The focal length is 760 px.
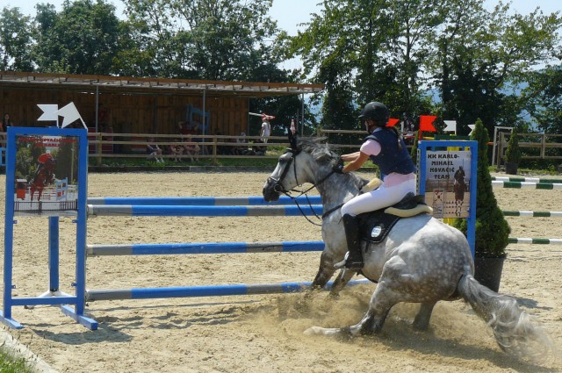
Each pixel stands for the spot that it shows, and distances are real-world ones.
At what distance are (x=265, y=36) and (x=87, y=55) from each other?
1033 cm

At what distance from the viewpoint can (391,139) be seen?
20.2 feet

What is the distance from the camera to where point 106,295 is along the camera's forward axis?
21.7 feet

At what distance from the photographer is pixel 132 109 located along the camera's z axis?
1196 inches

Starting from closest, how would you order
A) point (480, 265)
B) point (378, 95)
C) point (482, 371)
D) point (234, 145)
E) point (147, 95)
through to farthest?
point (482, 371) < point (480, 265) < point (234, 145) < point (147, 95) < point (378, 95)

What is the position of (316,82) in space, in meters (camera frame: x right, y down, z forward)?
(1.79, -5.26, 38.47)

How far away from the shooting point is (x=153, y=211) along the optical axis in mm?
6875

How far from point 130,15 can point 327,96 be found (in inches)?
579

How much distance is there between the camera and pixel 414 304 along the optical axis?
267 inches

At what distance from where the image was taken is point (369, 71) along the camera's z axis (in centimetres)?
3694

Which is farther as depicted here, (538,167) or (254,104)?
(254,104)

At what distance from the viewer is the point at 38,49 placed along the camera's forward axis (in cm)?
4494

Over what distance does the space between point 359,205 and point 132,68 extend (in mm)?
38470

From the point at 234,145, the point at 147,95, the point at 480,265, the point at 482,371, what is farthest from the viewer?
the point at 147,95

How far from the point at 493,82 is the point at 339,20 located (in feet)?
26.3

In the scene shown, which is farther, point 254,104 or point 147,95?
point 254,104

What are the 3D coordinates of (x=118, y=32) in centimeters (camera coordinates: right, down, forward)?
(-951, -902, 4488)

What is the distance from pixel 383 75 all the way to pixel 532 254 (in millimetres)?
27445

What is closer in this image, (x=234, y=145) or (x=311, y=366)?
(x=311, y=366)

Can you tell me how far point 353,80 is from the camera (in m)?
37.8

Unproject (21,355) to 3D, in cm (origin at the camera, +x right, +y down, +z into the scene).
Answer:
(-171, 111, 505)

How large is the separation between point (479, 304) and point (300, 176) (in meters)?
2.31

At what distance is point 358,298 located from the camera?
6957mm
